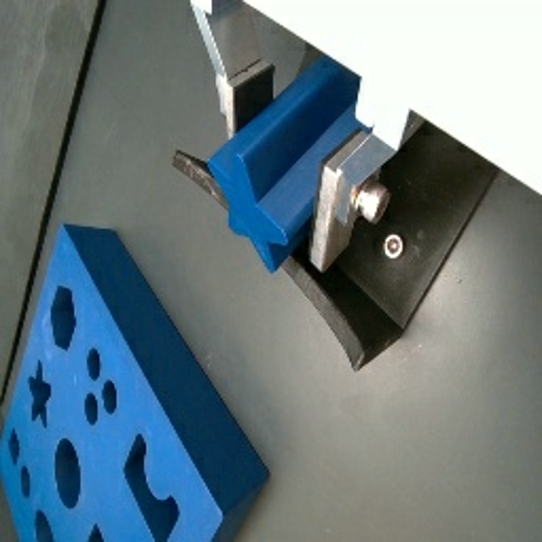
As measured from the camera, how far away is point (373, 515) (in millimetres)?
187

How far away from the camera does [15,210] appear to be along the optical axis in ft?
1.26

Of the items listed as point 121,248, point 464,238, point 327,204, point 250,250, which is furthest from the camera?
point 121,248

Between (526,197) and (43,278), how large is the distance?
46.9 centimetres

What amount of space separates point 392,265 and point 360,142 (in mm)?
84

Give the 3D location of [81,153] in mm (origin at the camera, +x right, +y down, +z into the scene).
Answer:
(-201, -99, 361)

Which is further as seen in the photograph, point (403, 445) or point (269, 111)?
point (403, 445)

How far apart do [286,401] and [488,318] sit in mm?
120

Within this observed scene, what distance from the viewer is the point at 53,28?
332mm

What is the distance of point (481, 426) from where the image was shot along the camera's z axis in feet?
0.52

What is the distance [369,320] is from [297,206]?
0.179 ft

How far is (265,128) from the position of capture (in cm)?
13.0

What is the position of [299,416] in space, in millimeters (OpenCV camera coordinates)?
(23, 69, 213)

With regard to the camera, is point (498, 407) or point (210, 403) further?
point (210, 403)

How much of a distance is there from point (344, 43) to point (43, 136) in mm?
391

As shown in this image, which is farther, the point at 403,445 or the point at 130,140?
the point at 130,140

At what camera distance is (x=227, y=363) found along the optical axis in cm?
24.6

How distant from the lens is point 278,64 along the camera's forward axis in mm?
225

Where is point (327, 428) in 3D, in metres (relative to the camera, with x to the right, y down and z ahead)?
(0.038, 0.071, 0.203)

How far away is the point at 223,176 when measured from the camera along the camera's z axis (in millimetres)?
140

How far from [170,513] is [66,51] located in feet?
1.14

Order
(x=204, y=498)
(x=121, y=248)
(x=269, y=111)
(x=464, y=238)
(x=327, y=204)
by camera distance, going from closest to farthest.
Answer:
(x=327, y=204) → (x=269, y=111) → (x=464, y=238) → (x=204, y=498) → (x=121, y=248)

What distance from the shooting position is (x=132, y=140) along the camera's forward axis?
312 millimetres
